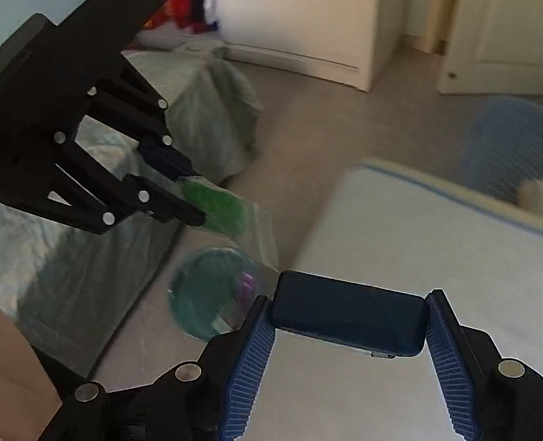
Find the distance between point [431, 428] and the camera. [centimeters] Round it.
About 21 centimeters.
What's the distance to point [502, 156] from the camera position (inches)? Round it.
28 inches.
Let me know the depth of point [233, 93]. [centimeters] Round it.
Roughly 121 centimeters.
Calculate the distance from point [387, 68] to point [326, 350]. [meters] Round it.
I'd say 1.78 meters.
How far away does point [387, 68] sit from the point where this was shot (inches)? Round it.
Looks like 67 inches.
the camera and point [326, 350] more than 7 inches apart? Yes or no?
yes
